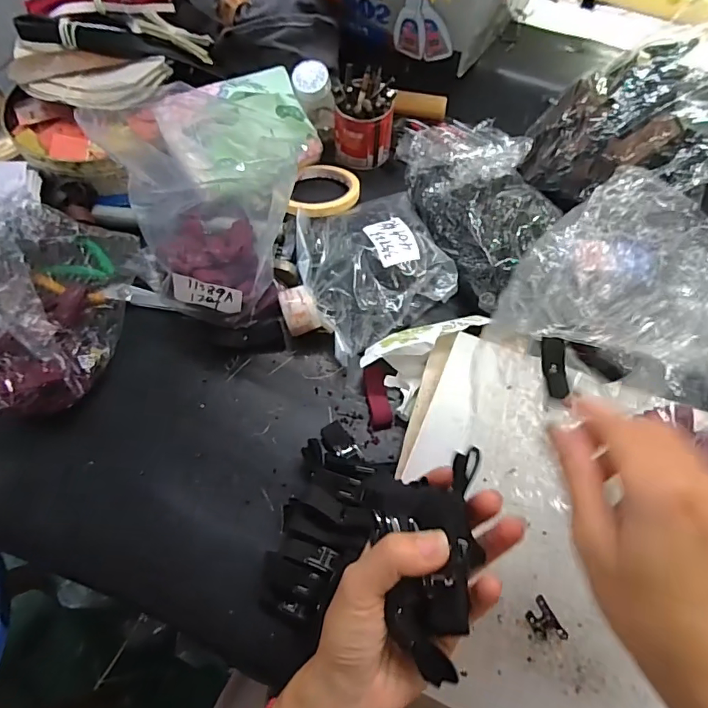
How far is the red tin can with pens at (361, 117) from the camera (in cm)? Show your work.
Edge pixels: (368, 66), (365, 170)
Real size ~ 11.7 cm
Size in the image = sqrt((368 - 365)**2 + (170 - 66)**2) = 104 px
Focal length ~ 480 px
Distance from the camera = focal length * real size / size in the image = 480 * 11.7 / 104 = 54.0 cm
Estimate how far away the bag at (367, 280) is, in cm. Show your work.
Edge pixels: (299, 215), (379, 340)
Real size ~ 14.4 cm
Size in the image = sqrt((379 - 299)**2 + (340 - 215)**2) = 148 px
Distance from the camera = focal length * real size / size in the image = 480 * 14.4 / 148 = 46.7 cm
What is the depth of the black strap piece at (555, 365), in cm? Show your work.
Edge pixels: (552, 337), (557, 400)
Real size ~ 5.1 cm
Size in the image = sqrt((557 - 552)**2 + (400 - 337)**2) = 63 px
Distance from the camera = focal length * real size / size in the image = 480 * 5.1 / 63 = 38.9 cm
